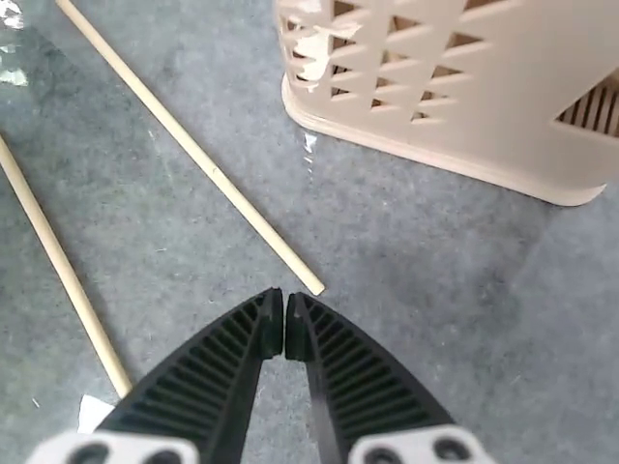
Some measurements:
Of the floor chopstick seen at (194,156) and the basket seen at (435,87), the camera is farther from the floor chopstick.
Ranking the point at (230,283) and the point at (241,391) by depth, the farther comes out as the point at (230,283).
In the comparison between the point at (438,119) and the point at (481,65), the closer to the camera is the point at (481,65).
The actual distance between the floor chopstick seen at (194,156) and the basket seen at (435,87) is close to one hundred ten millimetres.
Between the point at (479,384) and the point at (590,142), the one more in the foreground is the point at (590,142).
